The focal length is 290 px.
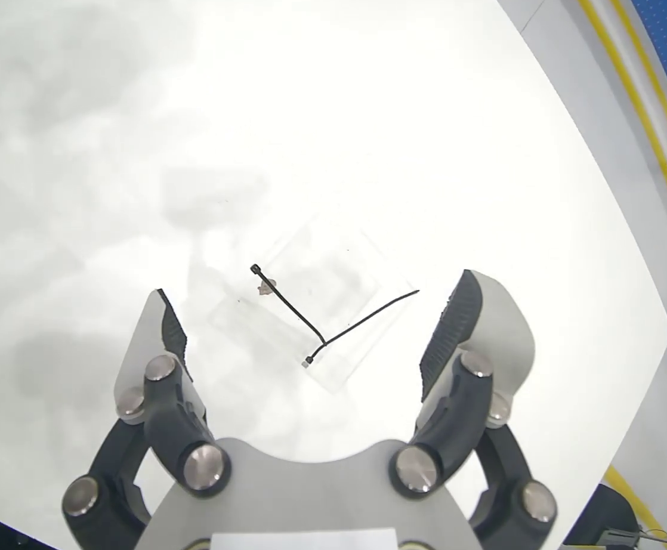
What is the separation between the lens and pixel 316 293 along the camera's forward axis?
225 mm

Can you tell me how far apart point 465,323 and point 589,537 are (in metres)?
1.06

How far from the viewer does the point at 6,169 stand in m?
0.14

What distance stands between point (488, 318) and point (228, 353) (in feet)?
0.57

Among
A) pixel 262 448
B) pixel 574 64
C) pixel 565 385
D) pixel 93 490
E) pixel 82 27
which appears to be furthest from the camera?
pixel 574 64

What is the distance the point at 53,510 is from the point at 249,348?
16.1cm

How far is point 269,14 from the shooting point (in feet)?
0.61

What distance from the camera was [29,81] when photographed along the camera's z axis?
0.14 metres

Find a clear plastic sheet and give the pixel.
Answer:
(340,286)

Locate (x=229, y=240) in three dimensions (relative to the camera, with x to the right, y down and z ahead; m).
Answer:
(-0.073, -0.021, 0.196)

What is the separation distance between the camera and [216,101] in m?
0.18

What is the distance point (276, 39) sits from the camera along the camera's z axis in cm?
19.1

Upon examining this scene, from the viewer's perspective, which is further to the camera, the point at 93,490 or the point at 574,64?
the point at 574,64

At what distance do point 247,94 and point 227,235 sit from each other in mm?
99

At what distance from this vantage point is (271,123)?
197mm

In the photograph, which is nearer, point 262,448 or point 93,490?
point 93,490

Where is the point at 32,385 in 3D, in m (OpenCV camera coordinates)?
(-0.182, 0.068, 0.162)

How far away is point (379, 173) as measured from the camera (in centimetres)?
23.4
